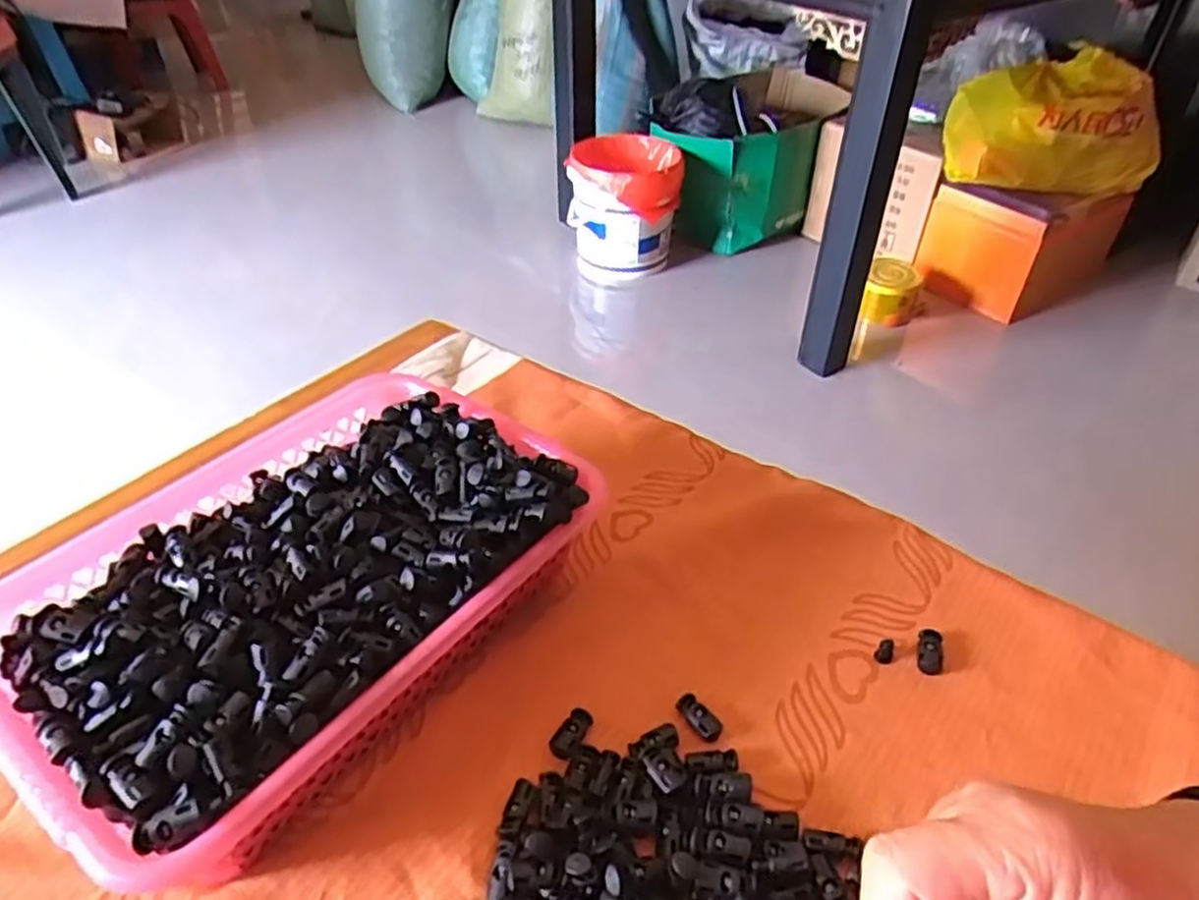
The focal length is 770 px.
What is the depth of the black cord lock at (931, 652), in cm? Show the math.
Edge pixels: (930, 628), (930, 676)
Actual size ≈ 2.8 cm
Size in the image = 676 − 628 = 48 px
Depth = focal length × actual size ÷ size in the image = 770 × 2.8 ÷ 48 = 44.9 cm
